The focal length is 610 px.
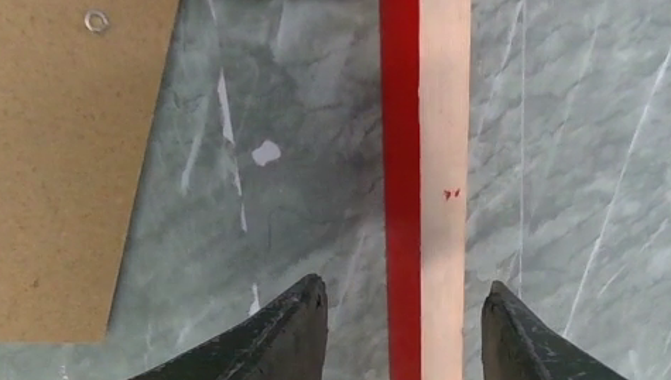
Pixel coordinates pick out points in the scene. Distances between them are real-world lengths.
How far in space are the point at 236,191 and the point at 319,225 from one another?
2.6 centimetres

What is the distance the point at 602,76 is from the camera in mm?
204

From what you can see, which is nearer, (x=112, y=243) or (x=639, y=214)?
(x=112, y=243)

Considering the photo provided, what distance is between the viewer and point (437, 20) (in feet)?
0.488

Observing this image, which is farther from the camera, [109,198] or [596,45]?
[596,45]

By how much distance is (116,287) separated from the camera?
6.21 inches

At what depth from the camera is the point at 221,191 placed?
162 millimetres

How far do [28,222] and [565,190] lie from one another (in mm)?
164

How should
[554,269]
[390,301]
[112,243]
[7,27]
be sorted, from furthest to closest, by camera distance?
1. [554,269]
2. [390,301]
3. [112,243]
4. [7,27]

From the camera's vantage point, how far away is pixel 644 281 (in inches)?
9.82

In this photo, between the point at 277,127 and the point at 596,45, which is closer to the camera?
the point at 277,127

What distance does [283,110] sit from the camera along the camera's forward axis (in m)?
0.162

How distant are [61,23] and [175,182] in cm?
4.2

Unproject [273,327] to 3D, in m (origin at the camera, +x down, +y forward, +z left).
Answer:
(0.024, 0.109, 0.011)

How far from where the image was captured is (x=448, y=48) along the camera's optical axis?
15.2 cm

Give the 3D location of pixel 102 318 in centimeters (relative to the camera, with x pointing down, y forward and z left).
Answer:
(3.2, 15.7, 5.6)

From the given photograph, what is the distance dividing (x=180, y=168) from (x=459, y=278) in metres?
0.083

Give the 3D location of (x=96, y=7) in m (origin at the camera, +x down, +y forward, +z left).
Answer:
(-0.037, 0.136, 0.048)

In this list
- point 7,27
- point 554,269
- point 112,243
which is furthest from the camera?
point 554,269

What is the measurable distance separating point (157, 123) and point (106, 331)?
2.13 inches

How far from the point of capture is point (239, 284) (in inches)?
6.75

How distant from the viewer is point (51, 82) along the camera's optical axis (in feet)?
0.449

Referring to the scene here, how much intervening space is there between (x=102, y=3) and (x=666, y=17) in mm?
183
